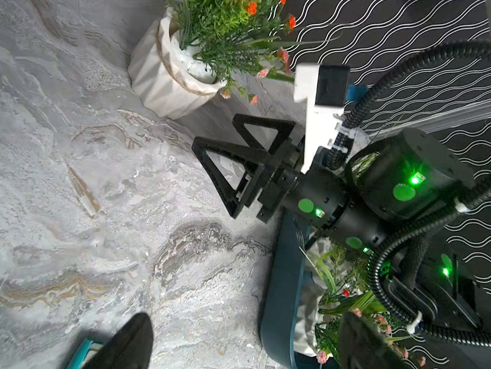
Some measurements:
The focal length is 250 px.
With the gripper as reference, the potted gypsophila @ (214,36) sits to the left.
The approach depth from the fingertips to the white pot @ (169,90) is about twenty-one centimetres.
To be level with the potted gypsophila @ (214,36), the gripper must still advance twenty centimetres.
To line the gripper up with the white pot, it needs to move eight centimetres left.
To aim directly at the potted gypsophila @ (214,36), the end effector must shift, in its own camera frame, up.
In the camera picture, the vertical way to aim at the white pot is up.
